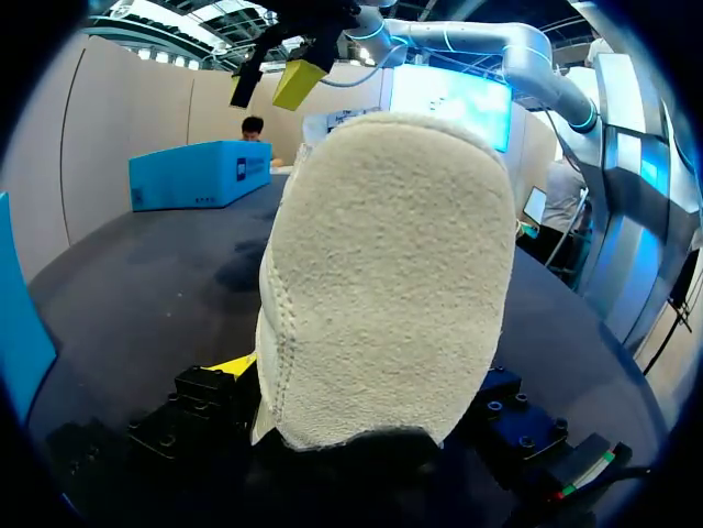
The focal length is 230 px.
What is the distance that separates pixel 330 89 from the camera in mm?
1866

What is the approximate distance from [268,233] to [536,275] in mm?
432

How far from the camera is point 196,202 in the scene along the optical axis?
40.0cm

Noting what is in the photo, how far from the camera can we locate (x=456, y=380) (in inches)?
1.85

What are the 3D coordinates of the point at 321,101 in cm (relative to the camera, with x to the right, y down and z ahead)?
(-29.1, -172.9, 194.0)

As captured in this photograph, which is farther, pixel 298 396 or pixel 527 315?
pixel 527 315

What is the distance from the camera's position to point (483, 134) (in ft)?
4.752

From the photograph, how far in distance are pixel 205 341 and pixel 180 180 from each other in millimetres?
428

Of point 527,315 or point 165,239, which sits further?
point 165,239

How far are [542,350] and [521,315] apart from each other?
55 millimetres

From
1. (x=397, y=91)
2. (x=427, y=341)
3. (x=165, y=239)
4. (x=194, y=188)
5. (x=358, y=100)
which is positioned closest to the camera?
(x=427, y=341)

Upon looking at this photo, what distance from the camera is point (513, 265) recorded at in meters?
0.318

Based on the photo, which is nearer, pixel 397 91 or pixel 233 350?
pixel 233 350

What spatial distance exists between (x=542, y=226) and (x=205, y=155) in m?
2.123

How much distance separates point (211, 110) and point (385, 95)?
1.820m

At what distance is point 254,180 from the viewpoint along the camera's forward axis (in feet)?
1.891

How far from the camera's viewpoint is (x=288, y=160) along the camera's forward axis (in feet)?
7.406

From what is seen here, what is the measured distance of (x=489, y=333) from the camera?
47 millimetres

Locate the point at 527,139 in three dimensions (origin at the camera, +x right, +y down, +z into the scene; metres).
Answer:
(1.974, -1.438, 1.692)

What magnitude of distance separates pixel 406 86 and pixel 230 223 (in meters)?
2.017

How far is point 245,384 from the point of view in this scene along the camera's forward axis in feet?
0.245

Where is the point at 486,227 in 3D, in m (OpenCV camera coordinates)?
(0.028, -0.009, 0.042)

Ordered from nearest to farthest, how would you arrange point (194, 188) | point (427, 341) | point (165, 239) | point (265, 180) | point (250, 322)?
point (427, 341)
point (250, 322)
point (165, 239)
point (194, 188)
point (265, 180)
